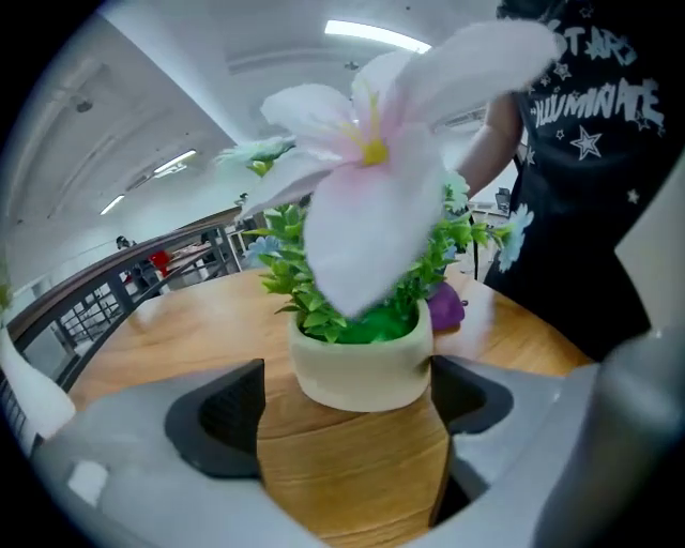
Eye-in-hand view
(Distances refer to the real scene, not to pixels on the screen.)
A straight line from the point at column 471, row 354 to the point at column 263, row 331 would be twenty-six centimetres long.
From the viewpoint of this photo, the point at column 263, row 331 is twenty-one centimetres away.
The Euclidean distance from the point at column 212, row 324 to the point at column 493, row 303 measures forty-seven centimetres.
